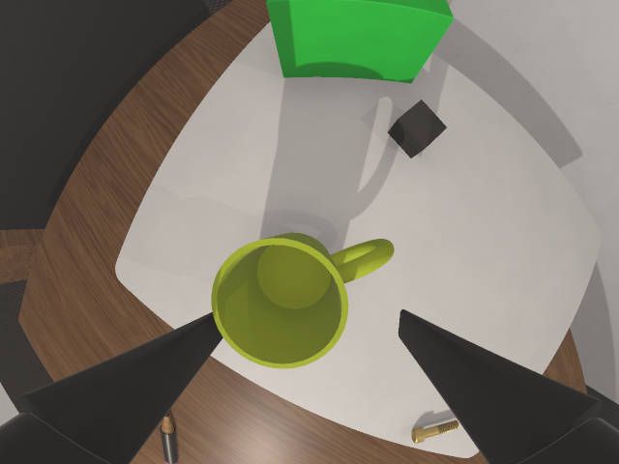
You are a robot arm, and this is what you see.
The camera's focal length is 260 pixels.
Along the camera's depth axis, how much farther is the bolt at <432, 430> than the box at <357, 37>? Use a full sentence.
From the camera, the bolt at <432, 430> is more distant than the box at <357, 37> by 5.2 centimeters.
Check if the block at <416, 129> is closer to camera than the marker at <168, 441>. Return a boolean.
true
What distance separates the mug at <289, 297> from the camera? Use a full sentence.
The camera sees the mug at <289, 297> at a depth of 20.2 centimeters.
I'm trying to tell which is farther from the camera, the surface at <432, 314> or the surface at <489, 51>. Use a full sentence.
Of the surface at <432, 314> and the surface at <489, 51>, the one sitting further away is the surface at <489, 51>.
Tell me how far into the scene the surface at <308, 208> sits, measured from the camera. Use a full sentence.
The surface at <308, 208> appears at a camera distance of 20.4 centimeters.
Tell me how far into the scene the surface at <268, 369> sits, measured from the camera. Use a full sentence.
The distance from the camera to the surface at <268, 369> comes out to 20.9 centimeters.
